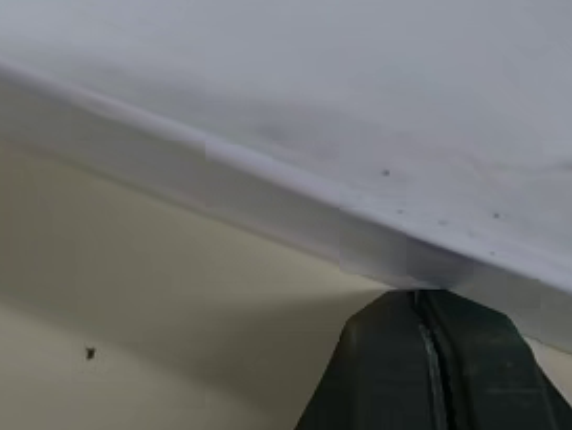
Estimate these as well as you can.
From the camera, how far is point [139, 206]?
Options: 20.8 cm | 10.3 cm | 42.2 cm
10.3 cm
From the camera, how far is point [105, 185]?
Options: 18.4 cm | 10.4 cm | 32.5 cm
10.4 cm
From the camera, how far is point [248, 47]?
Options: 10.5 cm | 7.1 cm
10.5 cm
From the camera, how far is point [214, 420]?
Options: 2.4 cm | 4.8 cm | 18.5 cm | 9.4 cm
9.4 cm
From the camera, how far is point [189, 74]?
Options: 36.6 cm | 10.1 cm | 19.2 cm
10.1 cm
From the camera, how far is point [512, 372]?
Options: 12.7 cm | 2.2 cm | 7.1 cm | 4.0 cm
7.1 cm
